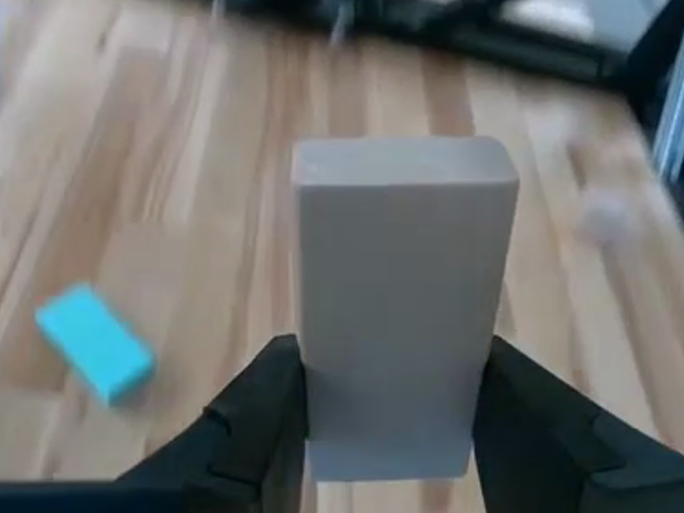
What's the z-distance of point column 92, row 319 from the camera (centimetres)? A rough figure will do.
It's 31 centimetres away.
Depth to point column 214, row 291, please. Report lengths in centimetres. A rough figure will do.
The camera is 35 centimetres from point column 214, row 291.
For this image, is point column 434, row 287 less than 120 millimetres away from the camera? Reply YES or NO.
YES.
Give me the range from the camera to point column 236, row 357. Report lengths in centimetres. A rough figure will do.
I'd say 33 centimetres.
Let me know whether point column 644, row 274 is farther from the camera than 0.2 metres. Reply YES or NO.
YES.
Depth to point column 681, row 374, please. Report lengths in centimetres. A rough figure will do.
41 centimetres from the camera.
